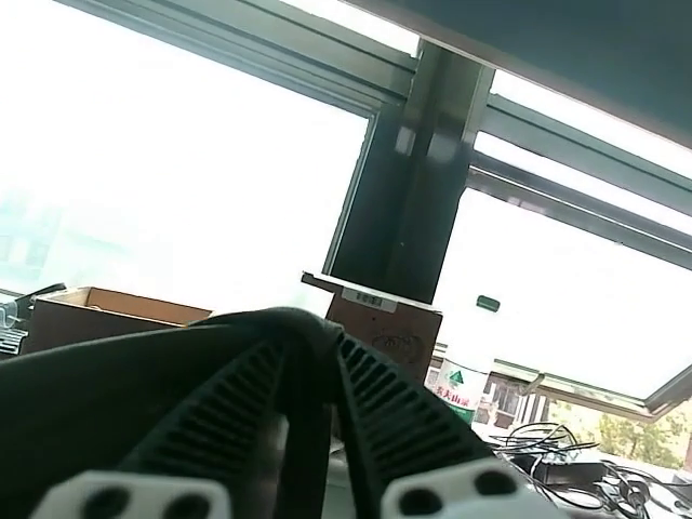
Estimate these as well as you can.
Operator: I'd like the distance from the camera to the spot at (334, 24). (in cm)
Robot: About 77.4 cm.
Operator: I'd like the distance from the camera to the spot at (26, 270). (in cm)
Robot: About 78.7 cm.
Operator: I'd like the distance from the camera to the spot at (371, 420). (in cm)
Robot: About 9.6 cm.
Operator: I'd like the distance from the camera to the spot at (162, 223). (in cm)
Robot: About 82.0 cm.
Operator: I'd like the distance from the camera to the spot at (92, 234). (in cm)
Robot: About 80.6 cm.
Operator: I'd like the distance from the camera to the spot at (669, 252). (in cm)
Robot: About 93.3 cm.
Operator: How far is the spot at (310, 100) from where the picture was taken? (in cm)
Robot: Around 80.9 cm.
